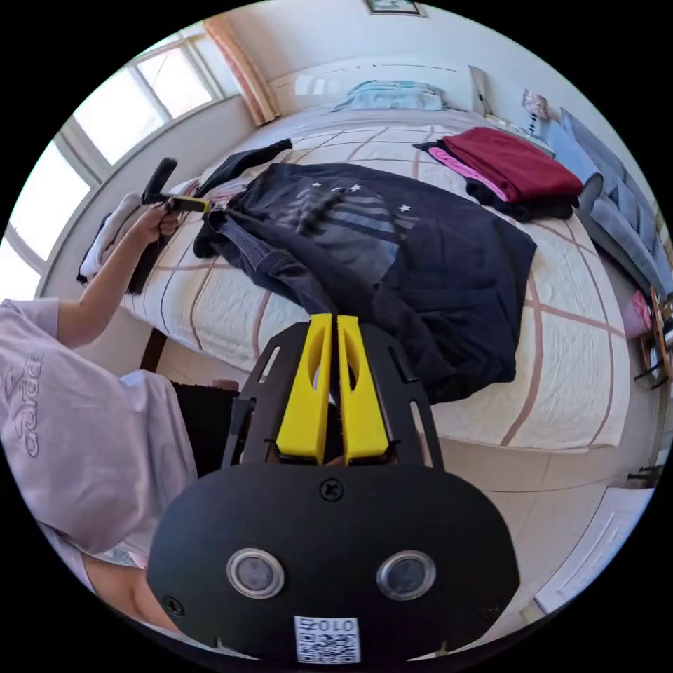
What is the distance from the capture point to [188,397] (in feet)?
1.077

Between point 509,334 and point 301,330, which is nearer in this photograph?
point 301,330

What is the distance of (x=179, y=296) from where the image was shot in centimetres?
36.8

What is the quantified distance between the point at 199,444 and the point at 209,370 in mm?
897

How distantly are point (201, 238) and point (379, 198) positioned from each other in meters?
0.350

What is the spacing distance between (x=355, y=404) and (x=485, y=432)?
0.732 ft

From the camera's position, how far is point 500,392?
166 mm

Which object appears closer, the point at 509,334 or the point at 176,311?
the point at 509,334

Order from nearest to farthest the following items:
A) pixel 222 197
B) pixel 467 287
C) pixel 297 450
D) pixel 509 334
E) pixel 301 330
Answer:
1. pixel 297 450
2. pixel 301 330
3. pixel 509 334
4. pixel 467 287
5. pixel 222 197

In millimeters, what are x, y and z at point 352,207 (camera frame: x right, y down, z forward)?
(28, -221, 278)

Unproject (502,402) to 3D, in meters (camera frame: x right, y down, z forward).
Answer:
(0.187, 0.067, 0.165)

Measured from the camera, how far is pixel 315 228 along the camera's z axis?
0.283 meters

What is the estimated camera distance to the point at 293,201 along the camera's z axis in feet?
1.157

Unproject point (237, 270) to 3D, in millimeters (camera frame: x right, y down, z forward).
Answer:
(-179, -130, 319)

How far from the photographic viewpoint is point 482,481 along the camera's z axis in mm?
539

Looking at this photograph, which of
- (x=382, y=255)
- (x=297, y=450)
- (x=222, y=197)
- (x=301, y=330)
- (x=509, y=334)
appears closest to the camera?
(x=297, y=450)

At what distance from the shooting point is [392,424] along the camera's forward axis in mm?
65

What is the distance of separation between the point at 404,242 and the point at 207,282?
0.370 meters

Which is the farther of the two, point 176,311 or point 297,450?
point 176,311

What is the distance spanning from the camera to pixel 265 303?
28.2 centimetres

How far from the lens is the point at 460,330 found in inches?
7.37

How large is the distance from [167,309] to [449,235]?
60.5 cm

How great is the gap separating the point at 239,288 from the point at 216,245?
4.89 inches
